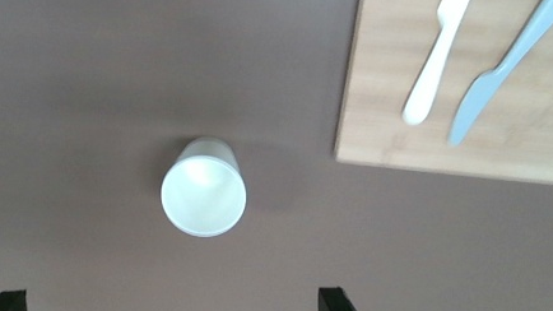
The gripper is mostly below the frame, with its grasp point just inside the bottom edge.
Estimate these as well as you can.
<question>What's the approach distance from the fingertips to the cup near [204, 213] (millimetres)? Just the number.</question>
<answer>305</answer>
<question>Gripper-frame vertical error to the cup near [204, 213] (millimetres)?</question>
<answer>down 69</answer>
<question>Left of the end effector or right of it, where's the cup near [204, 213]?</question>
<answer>right</answer>
